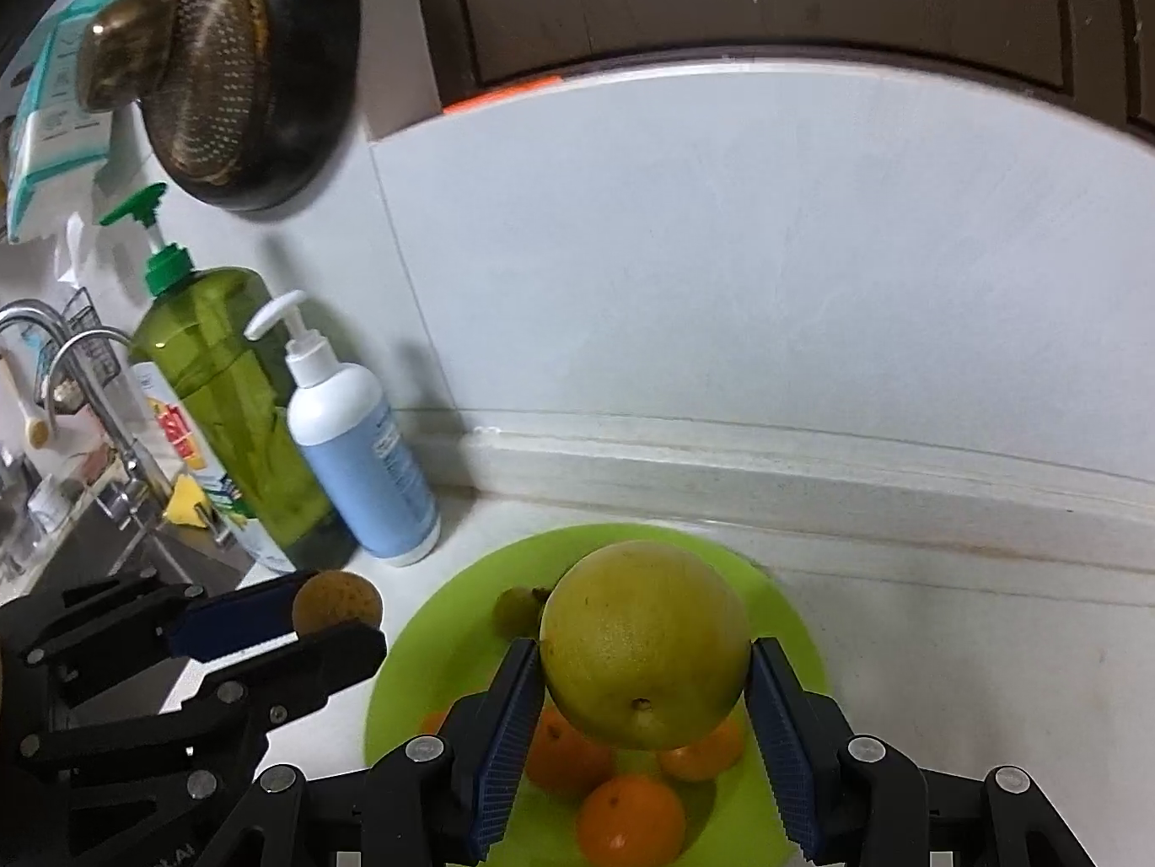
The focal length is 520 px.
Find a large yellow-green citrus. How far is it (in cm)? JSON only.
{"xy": [646, 644], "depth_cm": 10.1}
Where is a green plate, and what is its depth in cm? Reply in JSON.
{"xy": [410, 689], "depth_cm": 23.7}
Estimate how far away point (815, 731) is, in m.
0.08
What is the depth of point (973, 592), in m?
0.25
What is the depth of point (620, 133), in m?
0.18
